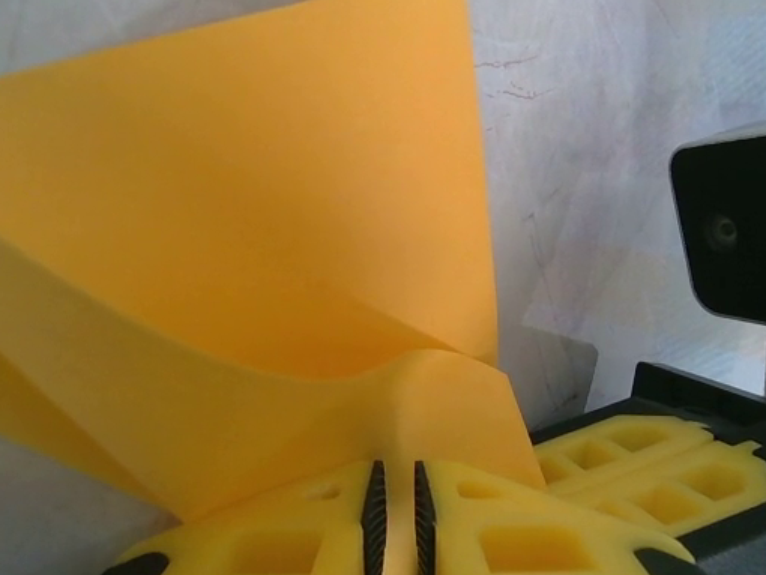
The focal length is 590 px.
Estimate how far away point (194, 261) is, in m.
0.07
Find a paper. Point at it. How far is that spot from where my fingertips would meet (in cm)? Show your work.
Where the fingertips would meet: pixel (397, 489), depth ~ 9.3 cm
Paper: pixel (209, 245), depth ~ 7.0 cm
Ahead = object depth - fingertip depth = 7.0 - 9.3 = -2.3 cm
Right of the fingertips ~ -2.2 cm
Down from the fingertips ~ -3.8 cm
Straight-line distance = sqrt(ahead**2 + right**2 + down**2) = sqrt((-2.3)**2 + (-2.2)**2 + (-3.8)**2) = 5.0 cm
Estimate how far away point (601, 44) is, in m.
0.13
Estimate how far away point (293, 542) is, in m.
0.07
